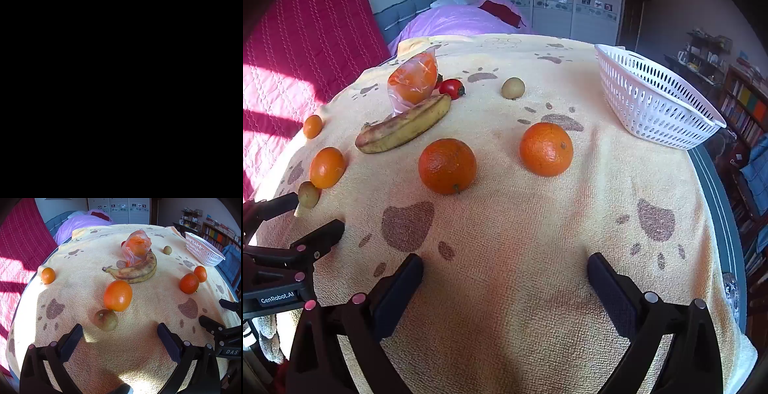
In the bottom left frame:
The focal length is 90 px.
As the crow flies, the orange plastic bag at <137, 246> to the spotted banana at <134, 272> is six centimetres.
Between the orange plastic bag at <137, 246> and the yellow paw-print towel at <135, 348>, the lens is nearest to the yellow paw-print towel.
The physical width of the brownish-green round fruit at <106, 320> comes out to three centimetres.
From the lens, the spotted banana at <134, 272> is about fifteen centimetres away.
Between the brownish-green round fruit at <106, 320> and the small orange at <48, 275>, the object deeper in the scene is the small orange.
